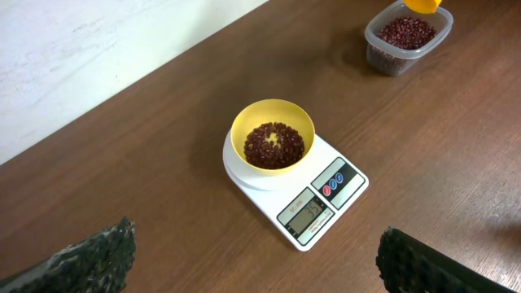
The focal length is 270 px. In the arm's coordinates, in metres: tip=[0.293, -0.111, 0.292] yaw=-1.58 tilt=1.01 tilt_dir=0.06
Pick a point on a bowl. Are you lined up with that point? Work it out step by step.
Bowl: at (273, 110)
Going straight down, the gripper lands at: (282, 289)
Offset right in the image ≈ -0.002 m
Offset up in the image ≈ 0.247 m
Image right, in the arm's axes = (cos(yaw), sin(yaw)) = (cos(-1.58), sin(-1.58)) = (-0.009, -1.000)
Image up, in the arm's axes = (-sin(yaw), cos(yaw)) = (1.000, -0.009)
Move = offset right × image right + offset up × image up = -0.002 × (-0.009, -1.000) + 0.247 × (1.000, -0.009) = (0.247, 0.000) m
New position = tip + move = (0.293, -0.111) + (0.247, 0.000) = (0.540, -0.111) m
Distance to move = √(0.247² + 0.000²) = 0.247 m
Lined up (within 0.02 m)? 0.247 ≥ 0.02, so no
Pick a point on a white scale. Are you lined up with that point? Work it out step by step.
White scale: at (304, 198)
Going straight down, the gripper lands at: (282, 289)
Offset right in the image ≈ 0.038 m
Offset up in the image ≈ 0.119 m
Image right, in the arm's axes = (cos(yaw), sin(yaw)) = (cos(-1.58), sin(-1.58)) = (-0.009, -1.000)
Image up, in the arm's axes = (-sin(yaw), cos(yaw)) = (1.000, -0.009)
Move = offset right × image right + offset up × image up = 0.038 × (-0.009, -1.000) + 0.119 × (1.000, -0.009) = (0.119, -0.039) m
New position = tip + move = (0.293, -0.111) + (0.119, -0.039) = (0.412, -0.150) m
Distance to move = √(0.119² + (-0.039)²) = 0.125 m
Lined up (within 0.02 m)? 0.125 ≥ 0.02, so no
